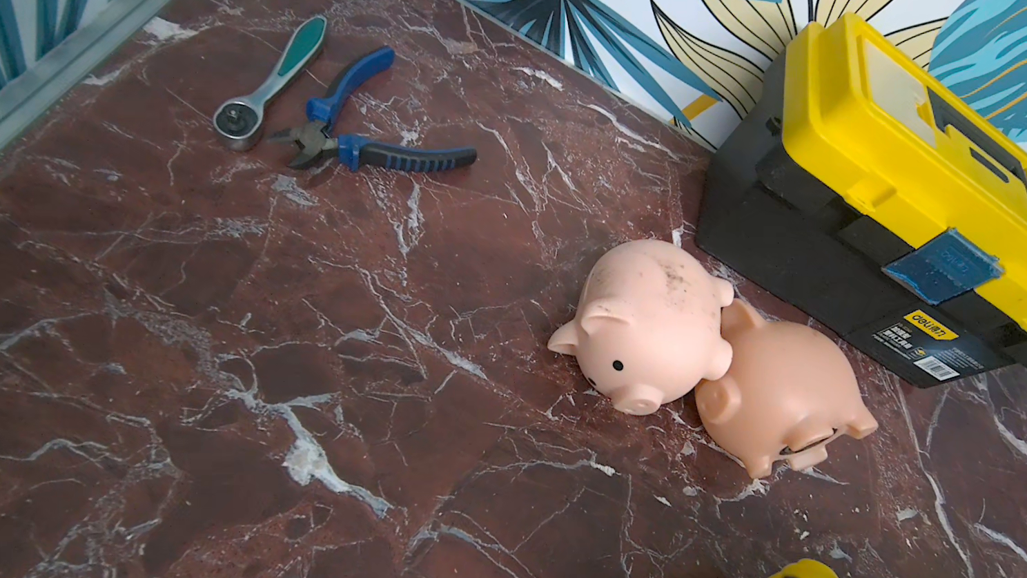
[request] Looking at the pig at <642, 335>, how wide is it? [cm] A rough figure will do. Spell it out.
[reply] Eleven centimetres.
